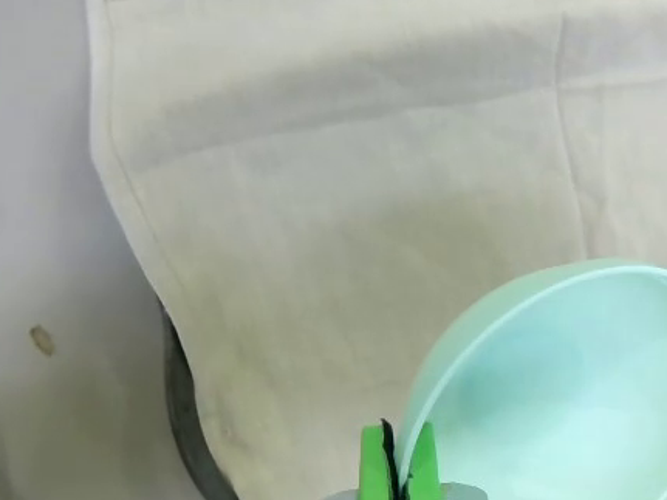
What depth does the camera see pixel x=574, y=349 at?
A: 94 millimeters
B: 153 millimeters
C: 58 millimeters

B

What's the camera depth reading for pixel x=178, y=499?
A: 255 millimeters
B: 140 millimeters
C: 77 millimeters

A

How far off is pixel x=347, y=328 from whoever took this picture?
A: 75 millimeters
B: 418 millimeters
C: 133 millimeters
D: 235 millimeters

D

camera to pixel x=14, y=469 distance pls
A: 118 millimeters
B: 235 millimeters
C: 59 millimeters
D: 468 millimeters

B

How far is pixel x=448, y=183 away from pixel x=331, y=203?
A: 78 millimeters
B: 52 millimeters

B

At what distance from the camera does pixel x=331, y=203 appear?
A: 107 millimeters
B: 234 millimeters

B

